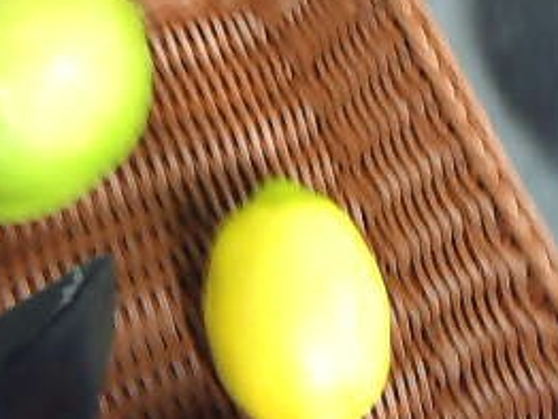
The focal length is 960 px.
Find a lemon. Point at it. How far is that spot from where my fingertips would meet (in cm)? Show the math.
Where the fingertips would meet: pixel (364, 285), depth ~ 13.3 cm
Lemon: pixel (294, 292), depth ~ 28.1 cm
Forward = object depth - fingertip depth = 28.1 - 13.3 = 14.8 cm
Right of the fingertips ~ -2.0 cm
Down from the fingertips ~ 3.2 cm
Total distance = sqrt(forward**2 + right**2 + down**2) = sqrt(14.8**2 + (-2.0)**2 + 3.2**2) = 15.3 cm
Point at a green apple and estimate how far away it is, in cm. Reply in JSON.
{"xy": [15, 69], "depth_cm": 26.4}
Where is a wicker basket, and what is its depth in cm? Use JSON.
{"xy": [303, 66], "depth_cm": 37.5}
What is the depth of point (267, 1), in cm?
38.3
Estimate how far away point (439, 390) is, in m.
0.342
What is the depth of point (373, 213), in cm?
35.7
